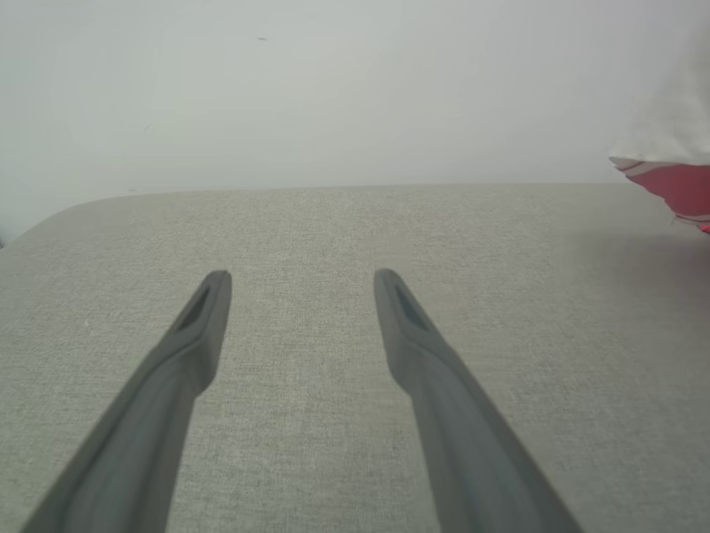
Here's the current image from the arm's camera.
Please tell me whether the spot at pixel (22,261) or the spot at pixel (63,220) is farther from the camera.
It would be the spot at pixel (63,220).
Please tell me whether the spot at pixel (70,95) or the spot at pixel (634,491) is farther from the camera.
It would be the spot at pixel (70,95).
Please tell me whether the spot at pixel (28,374) or the spot at pixel (97,275) is farther from the camera.
It would be the spot at pixel (97,275).
Depth reading at the spot at pixel (129,200)? Answer in mm.
I'd say 429 millimeters.
